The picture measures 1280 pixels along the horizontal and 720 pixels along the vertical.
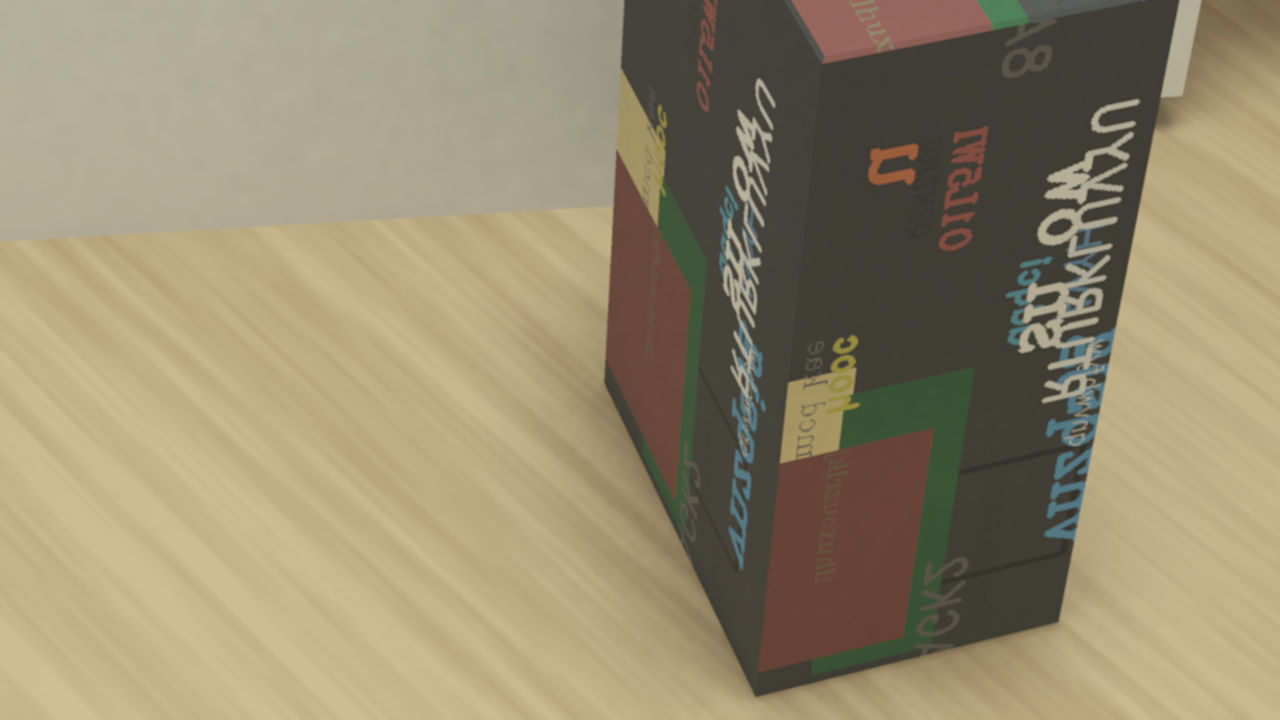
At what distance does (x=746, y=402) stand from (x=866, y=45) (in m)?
0.099

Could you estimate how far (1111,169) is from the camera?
623 millimetres

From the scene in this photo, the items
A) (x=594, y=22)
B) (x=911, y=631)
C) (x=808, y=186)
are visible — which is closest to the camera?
(x=808, y=186)

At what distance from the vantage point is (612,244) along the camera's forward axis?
72.6cm

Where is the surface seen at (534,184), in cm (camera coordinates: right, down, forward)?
(-2.4, -3.9, 78.8)

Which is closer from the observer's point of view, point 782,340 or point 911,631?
point 782,340

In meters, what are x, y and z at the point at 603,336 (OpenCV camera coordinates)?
(-0.008, -0.005, 0.766)

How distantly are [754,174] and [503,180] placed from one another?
168mm

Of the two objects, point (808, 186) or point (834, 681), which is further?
point (834, 681)

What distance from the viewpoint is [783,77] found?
0.601m

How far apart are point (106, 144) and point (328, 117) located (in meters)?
0.048

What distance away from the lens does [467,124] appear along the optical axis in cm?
77.3

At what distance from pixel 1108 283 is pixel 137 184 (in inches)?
9.26

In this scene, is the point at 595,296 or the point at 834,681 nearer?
the point at 834,681

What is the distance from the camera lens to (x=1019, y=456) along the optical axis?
67.1 cm

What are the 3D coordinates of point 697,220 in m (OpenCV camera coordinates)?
(0.011, -0.026, 0.665)

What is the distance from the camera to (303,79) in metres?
0.758

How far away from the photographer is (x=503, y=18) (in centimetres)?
75.4

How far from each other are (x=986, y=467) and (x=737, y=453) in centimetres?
4.7

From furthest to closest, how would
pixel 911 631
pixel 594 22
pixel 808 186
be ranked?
pixel 594 22, pixel 911 631, pixel 808 186

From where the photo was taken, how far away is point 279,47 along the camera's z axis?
751 millimetres

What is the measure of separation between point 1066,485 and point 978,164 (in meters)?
0.095

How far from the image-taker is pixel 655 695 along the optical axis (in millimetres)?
695
